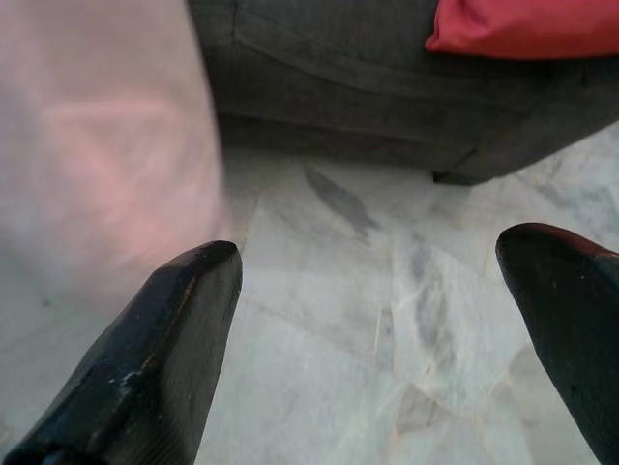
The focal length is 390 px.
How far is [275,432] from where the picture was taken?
691 mm

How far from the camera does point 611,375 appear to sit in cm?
6.6

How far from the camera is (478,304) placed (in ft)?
2.95

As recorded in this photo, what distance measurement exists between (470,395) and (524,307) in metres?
0.86

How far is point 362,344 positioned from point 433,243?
0.982ft

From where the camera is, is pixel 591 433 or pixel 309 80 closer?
pixel 591 433

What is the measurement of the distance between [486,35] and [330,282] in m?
0.52

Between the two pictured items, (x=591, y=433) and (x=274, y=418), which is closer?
(x=591, y=433)

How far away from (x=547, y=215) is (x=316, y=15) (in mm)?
858

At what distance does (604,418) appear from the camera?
2.70 inches

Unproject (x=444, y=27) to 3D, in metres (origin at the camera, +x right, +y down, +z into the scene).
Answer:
(0.184, -0.268, 0.523)

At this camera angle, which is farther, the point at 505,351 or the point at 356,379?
the point at 505,351

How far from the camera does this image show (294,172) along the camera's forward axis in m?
0.88

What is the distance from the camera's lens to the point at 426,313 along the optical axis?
0.86 m

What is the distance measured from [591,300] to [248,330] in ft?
2.34

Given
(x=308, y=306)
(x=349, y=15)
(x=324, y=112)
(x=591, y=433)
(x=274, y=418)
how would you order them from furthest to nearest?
(x=308, y=306)
(x=274, y=418)
(x=324, y=112)
(x=349, y=15)
(x=591, y=433)

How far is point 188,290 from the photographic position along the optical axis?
6.9cm

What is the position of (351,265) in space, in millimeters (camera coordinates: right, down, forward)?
(93, 87, 845)

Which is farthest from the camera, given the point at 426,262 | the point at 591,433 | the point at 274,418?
the point at 426,262

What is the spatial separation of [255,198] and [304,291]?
0.22 m

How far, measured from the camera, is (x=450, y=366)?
833mm

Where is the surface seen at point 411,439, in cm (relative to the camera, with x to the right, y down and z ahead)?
(20.3, 42.1, 76.0)

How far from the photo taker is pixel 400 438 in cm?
75.5
